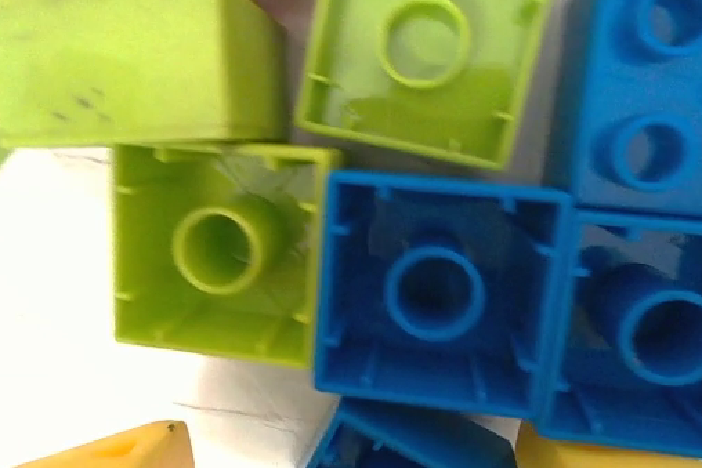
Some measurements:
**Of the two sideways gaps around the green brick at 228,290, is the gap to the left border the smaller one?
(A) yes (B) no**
(A)

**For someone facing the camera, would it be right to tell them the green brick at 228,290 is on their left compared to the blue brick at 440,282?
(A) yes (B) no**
(B)

